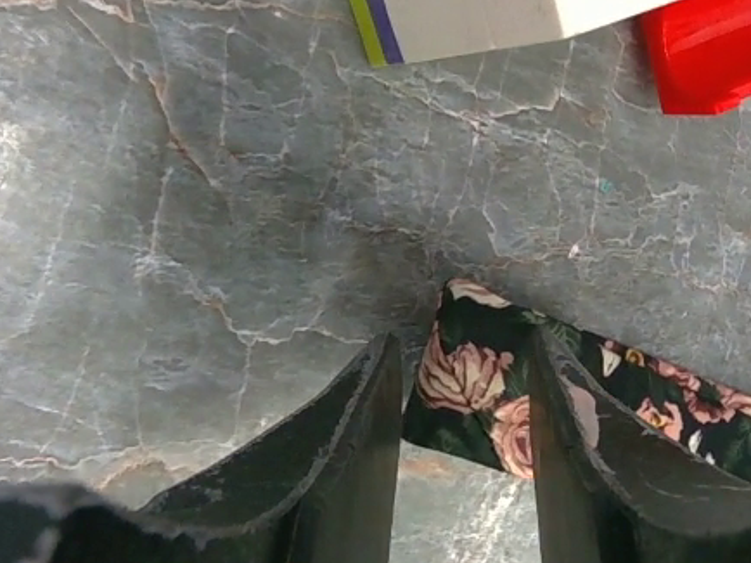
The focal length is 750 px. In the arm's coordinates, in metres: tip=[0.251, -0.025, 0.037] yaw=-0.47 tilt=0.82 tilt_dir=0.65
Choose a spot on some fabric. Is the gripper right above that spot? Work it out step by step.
Fabric: at (468, 413)
Where the gripper would land: (428, 331)
Offset right in the picture ≈ 0.007 m
Offset up in the picture ≈ -0.018 m
Picture right, in the arm's axes = (cos(yaw), sin(yaw)) = (cos(-0.47), sin(-0.47)) = (0.892, -0.453)
Picture up, in the arm's axes = (-sin(yaw), cos(yaw)) = (0.453, 0.892)
Move = offset right × picture right + offset up × picture up = 0.007 × (0.892, -0.453) + (-0.018) × (0.453, 0.892) = (-0.002, -0.019) m
New position = tip + move = (0.251, -0.025) + (-0.002, -0.019) = (0.249, -0.044) m
Length of the move = √((-0.002)² + (-0.019)²) = 0.019 m
Lined up (within 0.02 m)? 0.019 < 0.02, so yes
